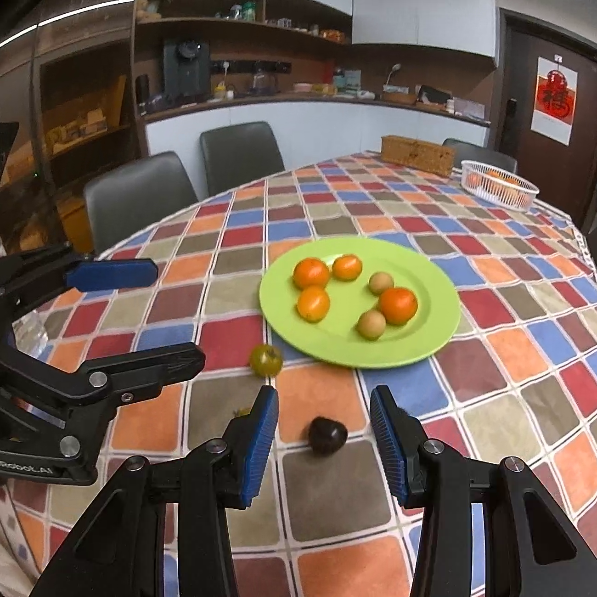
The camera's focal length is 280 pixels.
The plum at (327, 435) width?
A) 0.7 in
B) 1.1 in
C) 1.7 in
B)
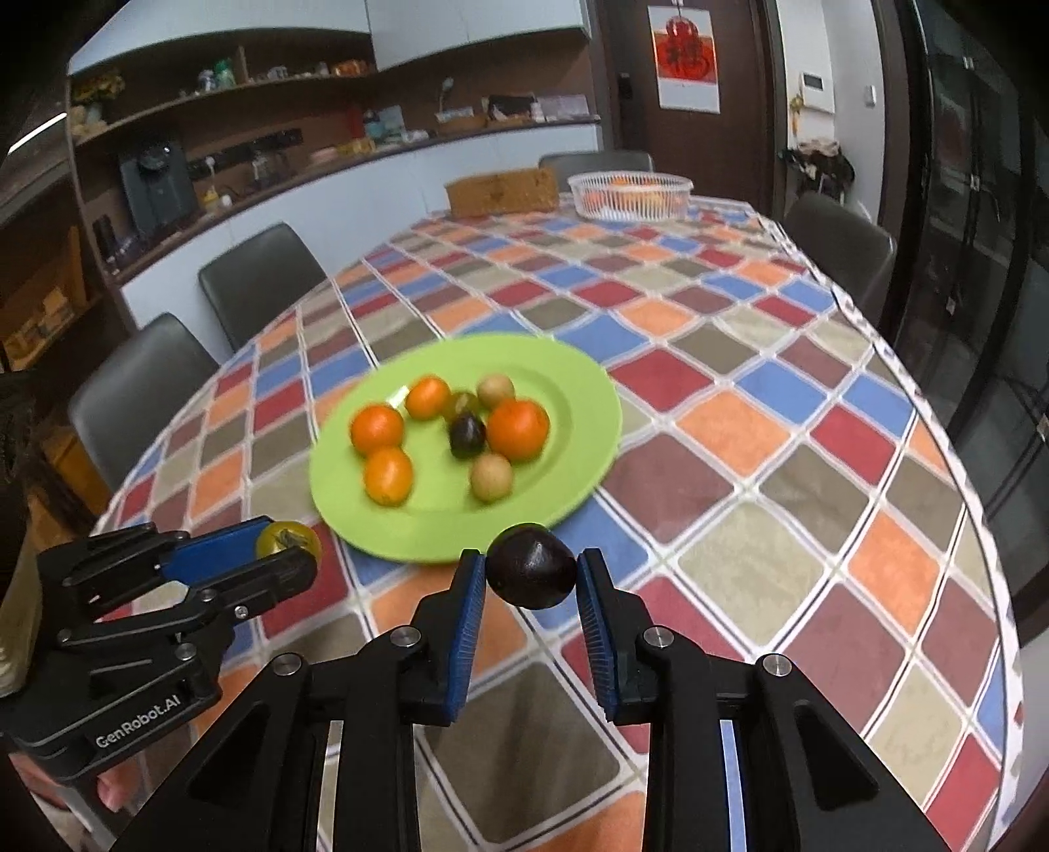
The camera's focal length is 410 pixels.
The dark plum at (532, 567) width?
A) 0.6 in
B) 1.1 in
B)
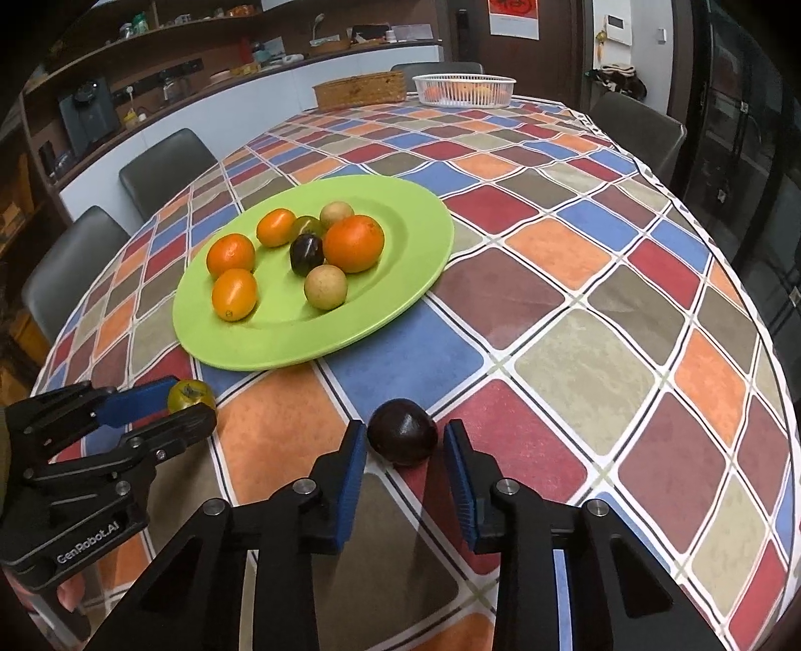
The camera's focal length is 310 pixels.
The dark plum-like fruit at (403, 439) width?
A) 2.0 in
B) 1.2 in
B)
